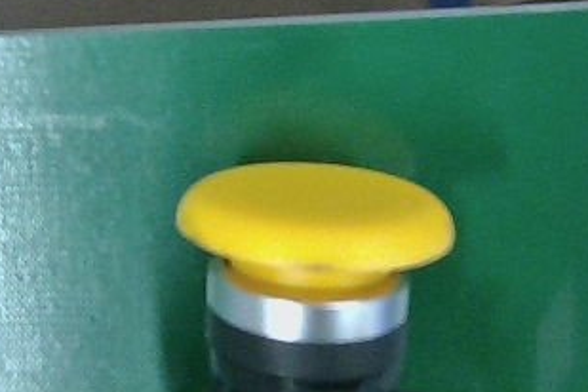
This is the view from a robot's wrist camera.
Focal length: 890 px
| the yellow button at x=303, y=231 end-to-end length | 40 millimeters |
